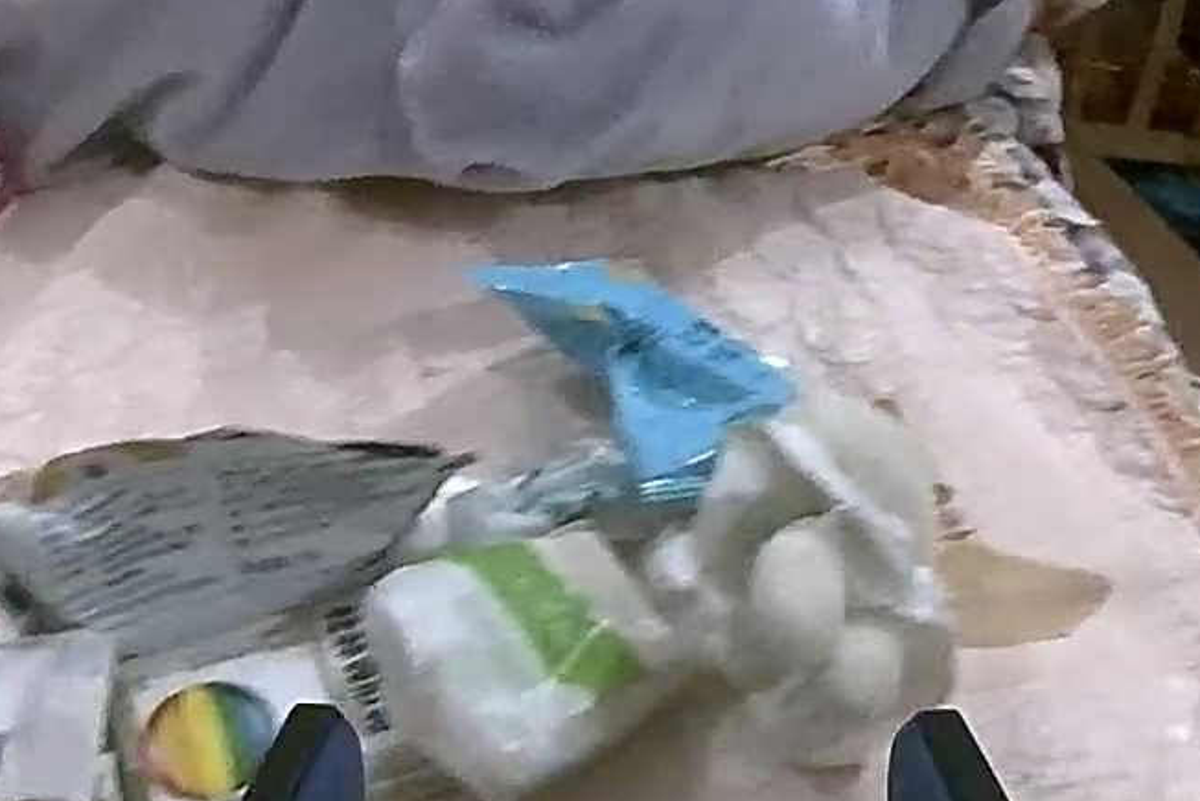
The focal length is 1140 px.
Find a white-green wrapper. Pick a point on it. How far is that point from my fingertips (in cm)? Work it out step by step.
Where the fingertips would meet: at (621, 758), depth ≈ 13.1 cm
White-green wrapper: at (521, 650), depth ≈ 25.4 cm
Forward = object depth − fingertip depth = 25.4 − 13.1 = 12.3 cm
Right of the fingertips ≈ -2.3 cm
Down from the fingertips ≈ 0.8 cm
Total distance = √(forward² + right² + down²) = √(12.3² + (-2.3)² + 0.8²) = 12.5 cm
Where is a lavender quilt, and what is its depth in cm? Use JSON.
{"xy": [604, 15], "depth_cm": 37.3}
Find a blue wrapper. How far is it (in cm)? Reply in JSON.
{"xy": [659, 356], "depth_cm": 33.7}
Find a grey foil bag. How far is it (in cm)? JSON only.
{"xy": [208, 540], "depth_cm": 26.8}
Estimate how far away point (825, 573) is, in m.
0.234
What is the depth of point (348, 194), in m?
0.454
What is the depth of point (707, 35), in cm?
38.4
